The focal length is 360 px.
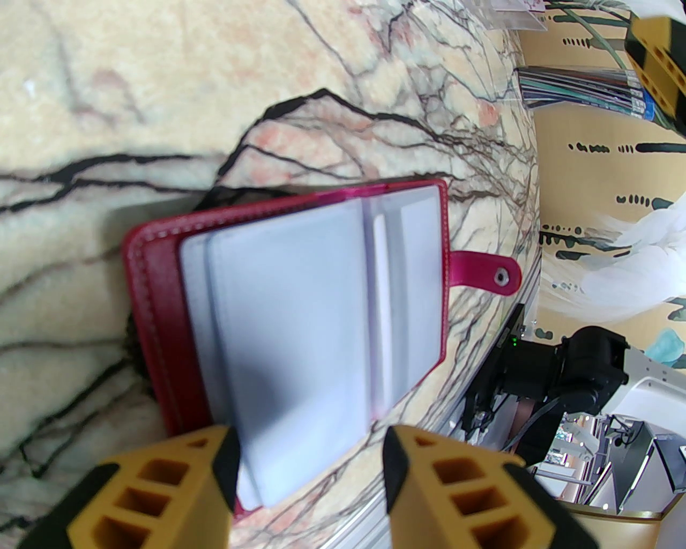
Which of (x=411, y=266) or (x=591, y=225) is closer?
(x=411, y=266)

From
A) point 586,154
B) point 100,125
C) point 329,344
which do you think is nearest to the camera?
point 100,125

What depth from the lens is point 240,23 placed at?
0.272 feet

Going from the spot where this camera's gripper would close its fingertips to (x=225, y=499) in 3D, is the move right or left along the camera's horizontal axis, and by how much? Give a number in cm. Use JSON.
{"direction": "left", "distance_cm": 1.7}

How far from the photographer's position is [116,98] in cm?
6.4

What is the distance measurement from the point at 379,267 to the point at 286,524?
11.8 centimetres

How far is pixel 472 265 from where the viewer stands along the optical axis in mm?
180

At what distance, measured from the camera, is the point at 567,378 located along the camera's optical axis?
263 mm

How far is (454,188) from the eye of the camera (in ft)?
0.639

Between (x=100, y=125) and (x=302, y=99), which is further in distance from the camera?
(x=302, y=99)

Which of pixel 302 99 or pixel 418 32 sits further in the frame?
pixel 418 32

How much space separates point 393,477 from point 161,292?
0.072m

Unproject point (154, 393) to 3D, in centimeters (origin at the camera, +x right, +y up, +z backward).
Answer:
(-4.0, -3.3, -7.9)

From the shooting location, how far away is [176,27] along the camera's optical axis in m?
0.070

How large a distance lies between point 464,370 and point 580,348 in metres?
0.146

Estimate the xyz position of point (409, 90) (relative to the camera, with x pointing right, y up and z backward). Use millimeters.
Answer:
(47, 82, -150)

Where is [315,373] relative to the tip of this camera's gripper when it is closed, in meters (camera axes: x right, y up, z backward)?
(0.007, 0.012, -0.016)

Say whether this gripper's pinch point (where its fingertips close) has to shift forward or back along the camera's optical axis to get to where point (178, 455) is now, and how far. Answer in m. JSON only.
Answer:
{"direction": "back", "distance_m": 0.023}

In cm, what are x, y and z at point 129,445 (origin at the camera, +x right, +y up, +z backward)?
(-4.7, -4.7, -7.4)

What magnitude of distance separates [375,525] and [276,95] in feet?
0.841

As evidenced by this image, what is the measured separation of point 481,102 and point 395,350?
204 millimetres

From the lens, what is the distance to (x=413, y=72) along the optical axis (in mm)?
152

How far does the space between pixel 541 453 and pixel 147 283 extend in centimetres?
80.2

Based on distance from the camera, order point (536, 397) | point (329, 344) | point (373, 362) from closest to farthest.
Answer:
point (329, 344), point (373, 362), point (536, 397)

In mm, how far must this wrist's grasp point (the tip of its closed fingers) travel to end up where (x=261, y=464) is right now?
18

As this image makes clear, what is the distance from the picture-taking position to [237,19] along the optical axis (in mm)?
82

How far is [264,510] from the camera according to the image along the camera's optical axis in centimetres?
11.3
